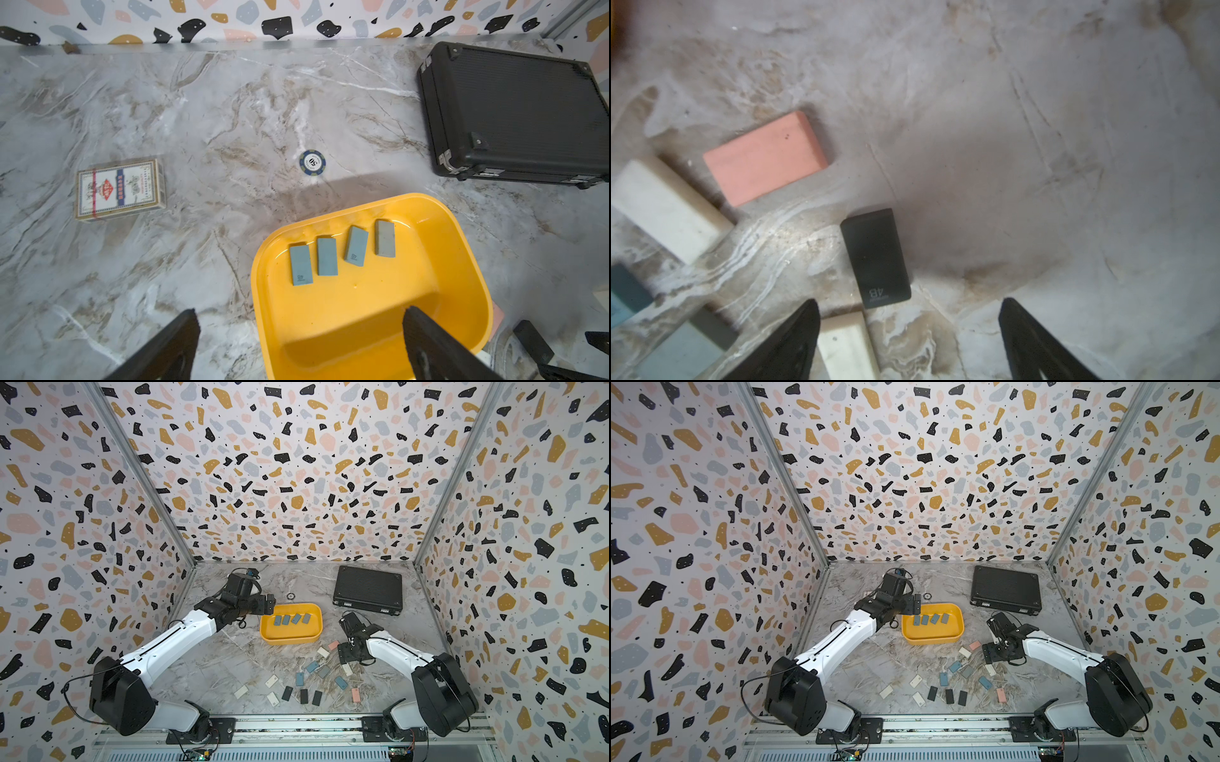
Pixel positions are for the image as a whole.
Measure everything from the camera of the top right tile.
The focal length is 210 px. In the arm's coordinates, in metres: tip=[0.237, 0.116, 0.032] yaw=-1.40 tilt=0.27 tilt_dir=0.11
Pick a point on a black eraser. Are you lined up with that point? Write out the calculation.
Black eraser: pixel (876, 258)
Going straight down, the gripper lands at: (911, 292)
Error right in the picture ≈ -0.017 m
Error up in the picture ≈ 0.018 m
Picture right, in the arm's axes = (cos(yaw), sin(yaw)) = (cos(-1.40), sin(-1.40)) = (0.170, -0.985)
Picture up, in the arm's axes = (-sin(yaw), cos(yaw)) = (0.985, 0.170)
Move = error right · picture right + error up · picture up = -0.017 · (0.170, -0.985) + 0.018 · (0.985, 0.170) = (0.015, 0.020) m
Target = tip + move = (0.237, 0.116) + (0.015, 0.020) = (0.252, 0.136) m
Length of the move = √(0.015² + 0.020²) = 0.025 m
Lined up (within 0.02 m)? 0.025 ≥ 0.02, so no
